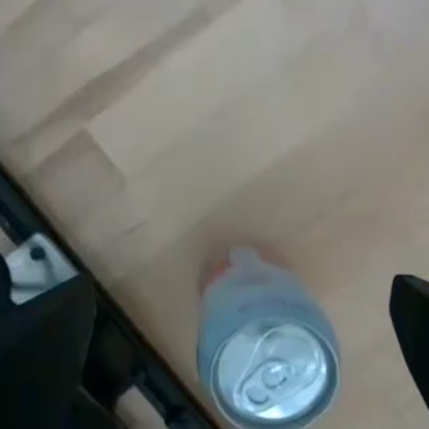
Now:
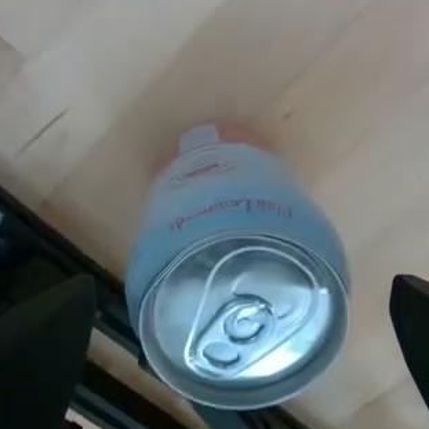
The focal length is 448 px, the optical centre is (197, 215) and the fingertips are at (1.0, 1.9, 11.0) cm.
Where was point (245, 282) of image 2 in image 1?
[278, 350]
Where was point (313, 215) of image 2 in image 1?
[321, 317]
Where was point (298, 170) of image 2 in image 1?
[306, 288]
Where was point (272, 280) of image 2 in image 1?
[294, 351]
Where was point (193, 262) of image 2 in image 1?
[248, 334]
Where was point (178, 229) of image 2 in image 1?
[239, 312]
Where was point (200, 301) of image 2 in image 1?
[249, 359]
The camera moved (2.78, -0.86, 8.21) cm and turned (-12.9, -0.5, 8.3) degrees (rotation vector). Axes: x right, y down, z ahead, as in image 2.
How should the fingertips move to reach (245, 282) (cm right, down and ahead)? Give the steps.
In image 1: (278, 350)
Lens distortion: small
Corrected for the turn = (278, 350) rotated by (12.9, 0.5, -8.3) degrees = (290, 233)
Shift in y = 233 − 282 = -49 px
Pixels from centre = 233 − 215 = 18 px
Depth = (focal length × move down − pixels from centre × move ahead) ÷ shift = (448 × (-0.86) − 18 × 8.21) ÷ (-49) = (-385.28 − 147.78) ÷ (-49) = -533.06 ÷ (-49) = 10.9 cm
Right of the camera = (x − centre x) × depth ÷ focal length = (245 − 197) × 10.9 ÷ 448 = 1.2 cm
Down from the camera = (y − centre y) × depth ÷ focal length = (282 − 215) × 10.9 ÷ 448 = 1.6 cm
Offset = (right, down, depth) − fingertips = (1.2, 1.6, 10.9) − (1.0, 1.9, 11.0) = (0.2, -0.3, -0.1) cm
Between the fingers? yes
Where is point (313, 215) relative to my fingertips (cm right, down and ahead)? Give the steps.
In image 1: (321, 317)
Lens distortion: small
Corrected for the turn = (321, 317) rotated by (12.9, 0.5, -8.3) degrees = (329, 196)
Shift in y = 196 − 215 = -19 px
Pixels from centre = 196 − 215 = -19 px
Depth = (focal length × move down − pixels from centre × move ahead) ÷ shift = (448 × (-0.86) − (-19) × 8.21) ÷ (-19) = (-385.28 − (-155.99)) ÷ (-19) = -229.29 ÷ (-19) = 12.1 cm
Right of the camera = (x − centre x) × depth ÷ focal length = (313 − 197) × 12.1 ÷ 448 = 3.1 cm
Down from the camera = (y − centre y) × depth ÷ focal length = (215 − 215) × 12.1 ÷ 448 = 0.0 cm
Offset = (right, down, depth) − fingertips = (3.1, 0.0, 12.1) − (1.0, 1.9, 11.0) = (2.1, -1.9, 1.1) cm
Between the fingers? no
